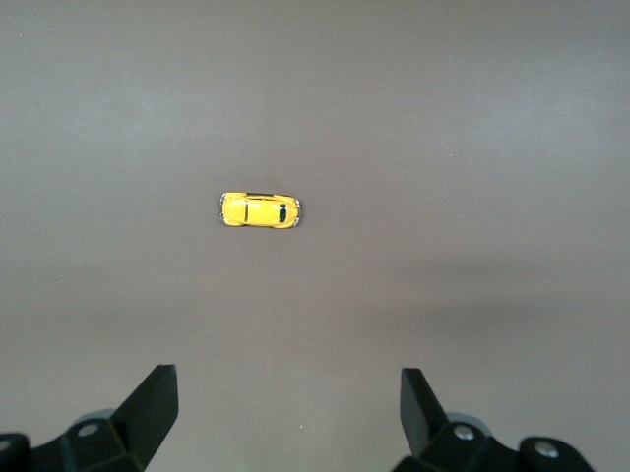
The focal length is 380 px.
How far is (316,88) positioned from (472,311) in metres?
0.401

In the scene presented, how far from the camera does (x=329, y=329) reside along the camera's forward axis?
581 millimetres

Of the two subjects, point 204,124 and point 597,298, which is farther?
point 597,298

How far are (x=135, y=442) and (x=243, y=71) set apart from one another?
496 mm

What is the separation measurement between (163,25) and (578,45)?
56.1 centimetres

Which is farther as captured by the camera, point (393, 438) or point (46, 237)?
point (393, 438)

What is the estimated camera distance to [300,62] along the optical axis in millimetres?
515

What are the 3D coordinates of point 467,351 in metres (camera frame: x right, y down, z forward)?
(0.232, 0.177, 0.589)

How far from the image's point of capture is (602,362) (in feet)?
1.943

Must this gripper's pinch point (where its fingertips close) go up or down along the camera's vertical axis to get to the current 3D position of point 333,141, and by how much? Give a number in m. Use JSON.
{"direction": "up", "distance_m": 0.195}

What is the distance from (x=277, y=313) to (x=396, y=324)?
182mm

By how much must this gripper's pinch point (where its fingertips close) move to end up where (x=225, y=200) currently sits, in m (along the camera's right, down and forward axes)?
(-0.115, -0.111, 0.359)

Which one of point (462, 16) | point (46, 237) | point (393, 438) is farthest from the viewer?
point (393, 438)

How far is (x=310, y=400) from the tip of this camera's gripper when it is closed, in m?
0.481

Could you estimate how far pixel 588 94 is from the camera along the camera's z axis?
20.67 inches

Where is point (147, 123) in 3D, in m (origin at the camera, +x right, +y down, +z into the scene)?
(-0.237, -0.159, 0.527)

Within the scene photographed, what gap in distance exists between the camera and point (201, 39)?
0.509 meters

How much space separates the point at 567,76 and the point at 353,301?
1.427 ft

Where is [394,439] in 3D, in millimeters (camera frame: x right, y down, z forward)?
(124, 327, 614)

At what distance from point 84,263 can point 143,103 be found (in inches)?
9.82

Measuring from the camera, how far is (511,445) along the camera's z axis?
2.006ft

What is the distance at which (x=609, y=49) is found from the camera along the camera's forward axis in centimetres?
51.5

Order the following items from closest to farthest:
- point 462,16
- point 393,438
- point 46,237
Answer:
point 462,16
point 46,237
point 393,438

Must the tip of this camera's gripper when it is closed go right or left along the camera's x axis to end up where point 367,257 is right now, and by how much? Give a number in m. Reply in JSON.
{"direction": "right", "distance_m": 0.085}

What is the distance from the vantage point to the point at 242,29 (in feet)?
1.663

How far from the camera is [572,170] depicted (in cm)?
54.3
